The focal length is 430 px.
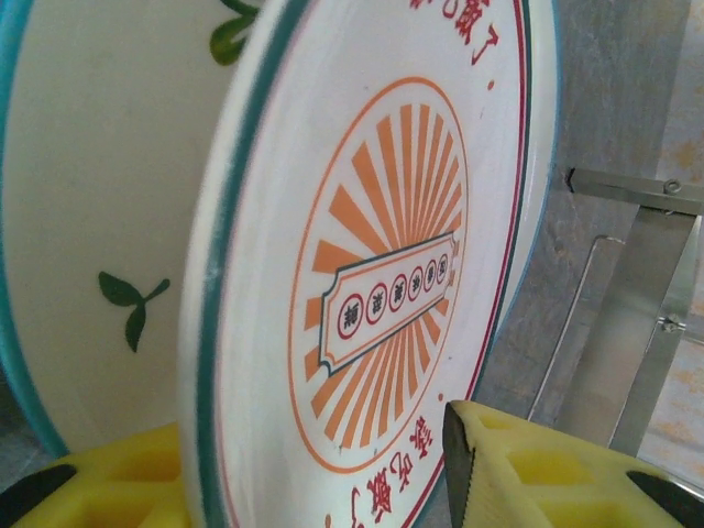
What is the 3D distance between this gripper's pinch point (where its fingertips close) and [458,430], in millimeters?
24

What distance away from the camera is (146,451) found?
2.83 inches

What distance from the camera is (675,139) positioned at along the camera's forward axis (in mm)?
465

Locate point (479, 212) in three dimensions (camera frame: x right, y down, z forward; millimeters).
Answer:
(52, -21, 170)

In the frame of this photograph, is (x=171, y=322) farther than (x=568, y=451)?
Yes

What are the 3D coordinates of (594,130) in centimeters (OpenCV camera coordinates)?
(17.1, -9.3, 29.5)

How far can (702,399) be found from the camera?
0.645 m

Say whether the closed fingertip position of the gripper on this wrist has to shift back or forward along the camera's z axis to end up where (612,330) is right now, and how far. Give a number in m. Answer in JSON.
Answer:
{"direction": "forward", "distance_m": 0.165}

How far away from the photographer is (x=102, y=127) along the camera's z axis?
0.073 m

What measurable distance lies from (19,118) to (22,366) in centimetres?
3.6

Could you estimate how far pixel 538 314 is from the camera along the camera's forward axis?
31.4cm

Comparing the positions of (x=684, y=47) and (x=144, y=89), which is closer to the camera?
(x=144, y=89)

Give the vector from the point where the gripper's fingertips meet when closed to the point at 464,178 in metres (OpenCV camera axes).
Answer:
(0.040, -0.065, 0.059)

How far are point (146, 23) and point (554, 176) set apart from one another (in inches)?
9.82

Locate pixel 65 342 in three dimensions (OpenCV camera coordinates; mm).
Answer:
(-48, 13, 73)

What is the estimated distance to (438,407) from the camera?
0.576 ft

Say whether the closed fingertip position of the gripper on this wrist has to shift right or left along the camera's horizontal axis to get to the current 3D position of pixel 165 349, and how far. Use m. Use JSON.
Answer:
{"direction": "left", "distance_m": 0.041}

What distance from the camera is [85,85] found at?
0.069 meters

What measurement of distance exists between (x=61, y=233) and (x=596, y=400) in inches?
10.97

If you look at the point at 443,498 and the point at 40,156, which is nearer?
the point at 40,156

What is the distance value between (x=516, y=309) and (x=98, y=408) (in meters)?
0.251

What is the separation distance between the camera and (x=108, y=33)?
0.231 feet

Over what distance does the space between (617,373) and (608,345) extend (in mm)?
16

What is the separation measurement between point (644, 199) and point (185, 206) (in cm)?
27.7

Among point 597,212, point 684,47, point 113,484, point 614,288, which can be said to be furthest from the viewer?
point 684,47

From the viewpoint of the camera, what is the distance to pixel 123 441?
74 millimetres

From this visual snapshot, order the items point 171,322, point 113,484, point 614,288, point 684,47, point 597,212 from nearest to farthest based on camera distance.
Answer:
point 113,484 → point 171,322 → point 614,288 → point 597,212 → point 684,47
